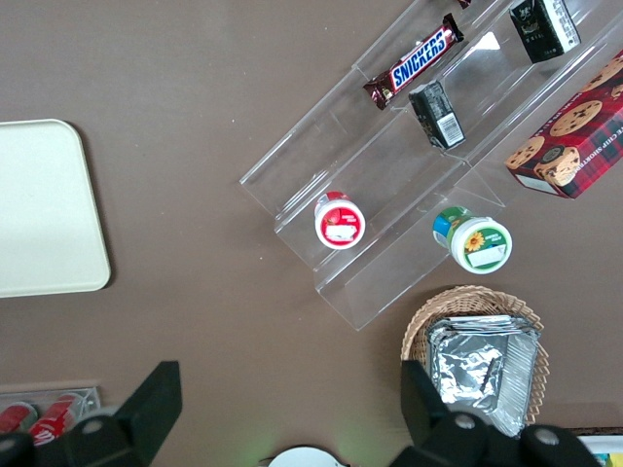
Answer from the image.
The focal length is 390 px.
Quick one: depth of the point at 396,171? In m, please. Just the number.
0.580
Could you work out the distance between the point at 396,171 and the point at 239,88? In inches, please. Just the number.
10.0
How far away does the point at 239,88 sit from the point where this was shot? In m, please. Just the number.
0.536
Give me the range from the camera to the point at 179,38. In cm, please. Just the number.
51.4
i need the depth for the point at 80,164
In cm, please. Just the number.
55.2
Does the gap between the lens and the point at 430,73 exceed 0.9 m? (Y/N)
N
